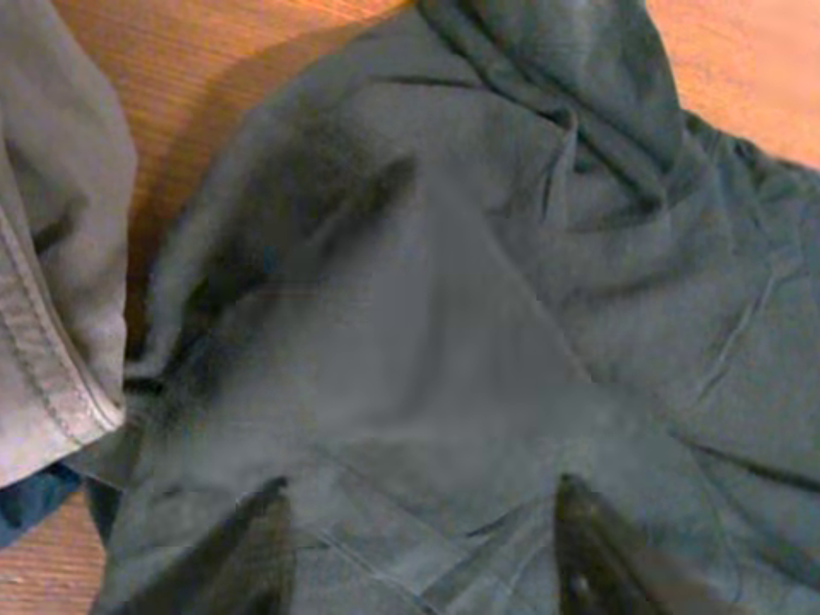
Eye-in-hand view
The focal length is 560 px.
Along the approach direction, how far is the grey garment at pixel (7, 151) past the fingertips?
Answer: around 79 mm
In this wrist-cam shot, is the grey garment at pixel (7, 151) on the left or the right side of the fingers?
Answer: left
